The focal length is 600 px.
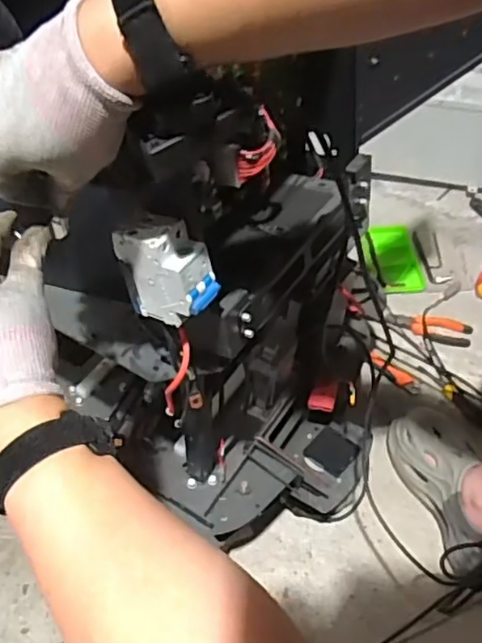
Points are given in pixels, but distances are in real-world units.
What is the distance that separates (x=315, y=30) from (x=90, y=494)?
265 mm

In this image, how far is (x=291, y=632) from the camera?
275 millimetres

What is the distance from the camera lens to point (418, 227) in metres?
1.36

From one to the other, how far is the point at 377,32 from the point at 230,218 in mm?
304

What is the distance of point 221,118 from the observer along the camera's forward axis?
374mm

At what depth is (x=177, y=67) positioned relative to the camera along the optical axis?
0.33 meters

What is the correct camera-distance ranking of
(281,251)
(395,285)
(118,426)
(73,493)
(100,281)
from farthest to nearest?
1. (395,285)
2. (118,426)
3. (100,281)
4. (281,251)
5. (73,493)

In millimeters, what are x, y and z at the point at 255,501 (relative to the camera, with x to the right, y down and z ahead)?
(18, 237, 762)

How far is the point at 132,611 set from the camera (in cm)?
24.9

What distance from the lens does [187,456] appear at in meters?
0.79

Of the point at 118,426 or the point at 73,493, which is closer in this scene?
the point at 73,493

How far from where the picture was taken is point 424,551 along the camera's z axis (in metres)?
0.88

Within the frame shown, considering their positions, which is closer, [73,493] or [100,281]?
[73,493]

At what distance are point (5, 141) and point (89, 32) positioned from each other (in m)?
0.08

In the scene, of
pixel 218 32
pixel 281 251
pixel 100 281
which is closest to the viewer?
pixel 218 32

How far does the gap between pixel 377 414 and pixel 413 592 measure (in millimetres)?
312

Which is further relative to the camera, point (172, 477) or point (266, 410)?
point (266, 410)

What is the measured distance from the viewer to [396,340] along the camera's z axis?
113.5 centimetres

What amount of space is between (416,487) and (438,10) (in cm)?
74.3

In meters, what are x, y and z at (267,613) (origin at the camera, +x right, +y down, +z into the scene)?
(0.013, 0.143, 0.277)

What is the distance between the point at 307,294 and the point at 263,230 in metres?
0.08

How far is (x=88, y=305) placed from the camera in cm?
63.3

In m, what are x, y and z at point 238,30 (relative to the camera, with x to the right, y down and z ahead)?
(-0.003, -0.144, 0.328)
